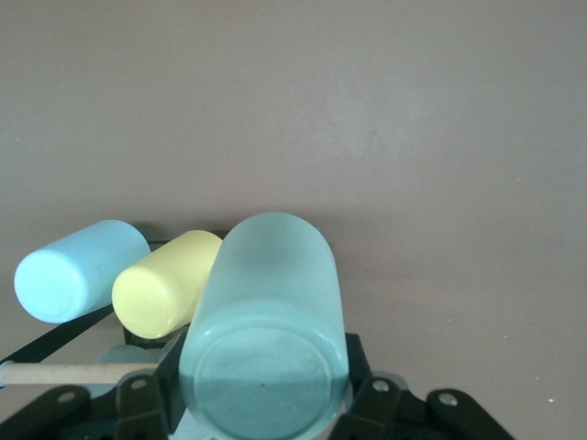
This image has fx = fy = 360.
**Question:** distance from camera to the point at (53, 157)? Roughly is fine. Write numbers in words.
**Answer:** forty-one centimetres

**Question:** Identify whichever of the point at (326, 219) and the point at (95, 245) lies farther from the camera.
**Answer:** the point at (326, 219)

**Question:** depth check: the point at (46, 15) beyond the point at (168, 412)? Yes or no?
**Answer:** yes

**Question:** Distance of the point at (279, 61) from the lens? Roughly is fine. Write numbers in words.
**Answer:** thirty-eight centimetres

